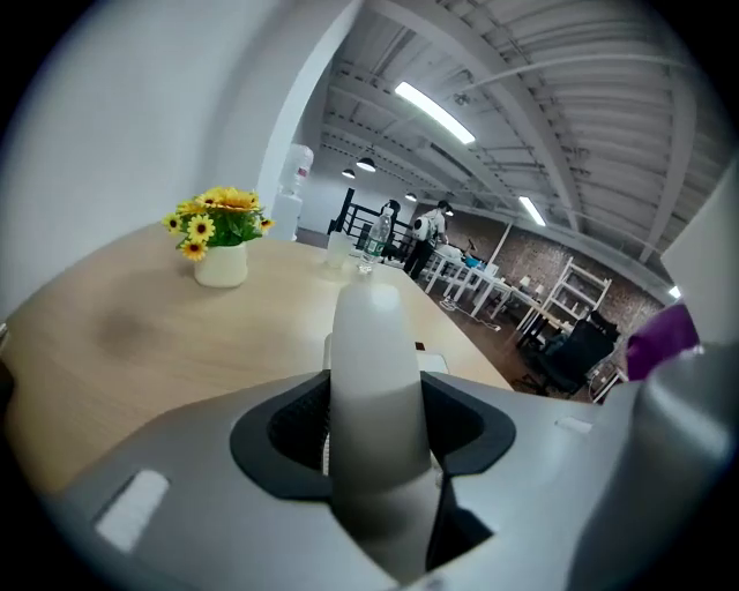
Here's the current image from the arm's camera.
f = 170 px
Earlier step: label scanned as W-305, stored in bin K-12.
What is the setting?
It is a light wooden table in a large open workspace with a brick wall.
From this vantage point, how far off is the surface at (286, 279) (m)?
0.38 m
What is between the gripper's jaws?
a smooth, long white object
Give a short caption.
Robot gripper at a table in an open office
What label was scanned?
W-305
